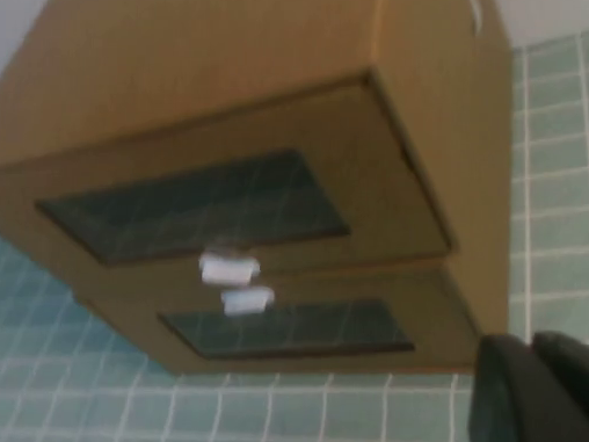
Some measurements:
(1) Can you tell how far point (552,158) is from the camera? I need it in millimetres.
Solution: 564 mm
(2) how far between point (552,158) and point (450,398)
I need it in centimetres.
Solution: 21.3 cm
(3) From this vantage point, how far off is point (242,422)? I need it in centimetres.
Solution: 53.8 cm
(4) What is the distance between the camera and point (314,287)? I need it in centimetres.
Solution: 43.9 cm
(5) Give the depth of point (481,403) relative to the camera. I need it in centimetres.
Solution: 11.1 cm
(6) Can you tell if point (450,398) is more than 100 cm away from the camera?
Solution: no
